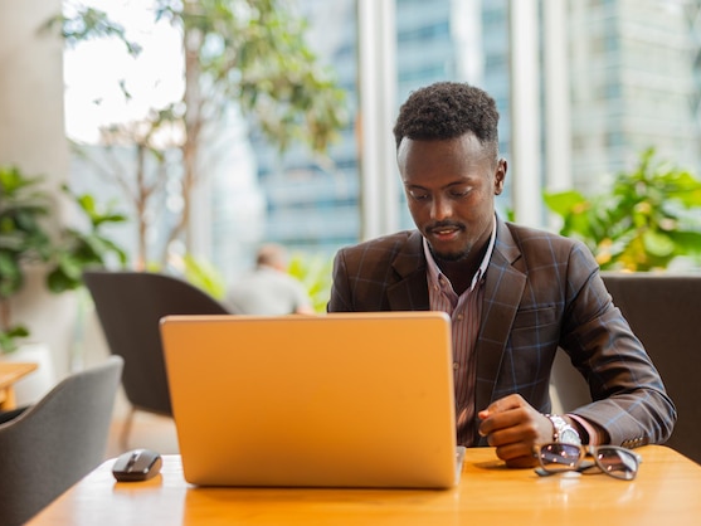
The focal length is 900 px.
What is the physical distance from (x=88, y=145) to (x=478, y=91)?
450 centimetres

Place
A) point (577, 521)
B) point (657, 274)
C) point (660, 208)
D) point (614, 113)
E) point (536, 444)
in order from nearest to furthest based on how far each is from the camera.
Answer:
1. point (577, 521)
2. point (536, 444)
3. point (657, 274)
4. point (660, 208)
5. point (614, 113)

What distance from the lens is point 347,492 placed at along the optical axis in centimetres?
122

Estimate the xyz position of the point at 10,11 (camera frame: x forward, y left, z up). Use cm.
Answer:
(515, 196, 145)

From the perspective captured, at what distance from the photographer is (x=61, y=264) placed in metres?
5.09

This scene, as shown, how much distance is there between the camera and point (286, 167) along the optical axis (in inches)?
241

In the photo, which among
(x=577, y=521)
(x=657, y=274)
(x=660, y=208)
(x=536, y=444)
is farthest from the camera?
(x=660, y=208)

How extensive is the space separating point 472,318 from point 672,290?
78 cm

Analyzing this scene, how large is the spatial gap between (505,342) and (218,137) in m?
4.63

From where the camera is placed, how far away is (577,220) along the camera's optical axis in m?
4.03

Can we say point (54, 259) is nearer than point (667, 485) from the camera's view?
No

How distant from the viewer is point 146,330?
3.83 meters

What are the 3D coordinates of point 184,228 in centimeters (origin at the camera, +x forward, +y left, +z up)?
(608, 113, 24)

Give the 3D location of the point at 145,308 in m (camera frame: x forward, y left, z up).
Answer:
(3.82, 0.88, -0.20)

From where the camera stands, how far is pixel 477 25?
535 centimetres

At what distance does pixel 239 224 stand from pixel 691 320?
14.1 feet

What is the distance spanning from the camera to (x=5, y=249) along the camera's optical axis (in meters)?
5.01

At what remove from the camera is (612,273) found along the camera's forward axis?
251 centimetres

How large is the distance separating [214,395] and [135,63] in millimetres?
4770

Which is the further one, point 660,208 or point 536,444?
point 660,208

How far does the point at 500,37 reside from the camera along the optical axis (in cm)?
527

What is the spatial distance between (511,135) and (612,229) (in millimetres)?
1306

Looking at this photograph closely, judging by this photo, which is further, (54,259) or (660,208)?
(54,259)
